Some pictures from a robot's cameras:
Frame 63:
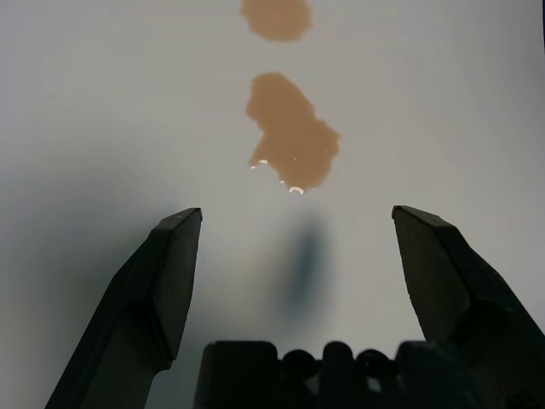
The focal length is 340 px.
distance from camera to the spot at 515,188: 20.9 centimetres
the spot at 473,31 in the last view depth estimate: 23.8 centimetres
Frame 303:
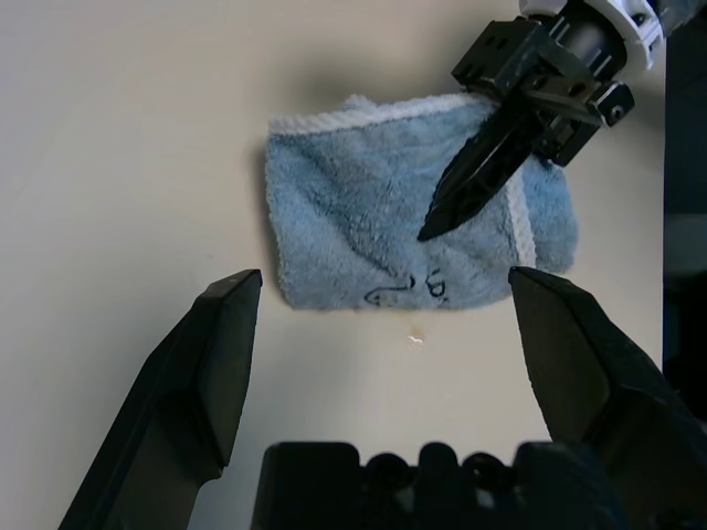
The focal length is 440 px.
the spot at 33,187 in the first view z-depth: 13.4 centimetres
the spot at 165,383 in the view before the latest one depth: 12.7 centimetres
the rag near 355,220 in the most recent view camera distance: 21.9 centimetres
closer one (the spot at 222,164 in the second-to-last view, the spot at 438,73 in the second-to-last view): the spot at 222,164 in the second-to-last view
